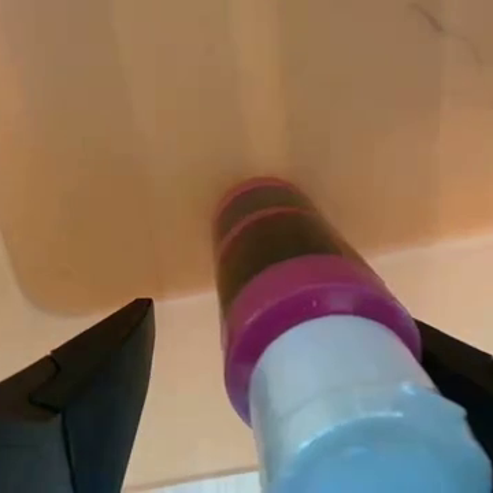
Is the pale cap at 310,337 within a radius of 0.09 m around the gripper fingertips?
Yes

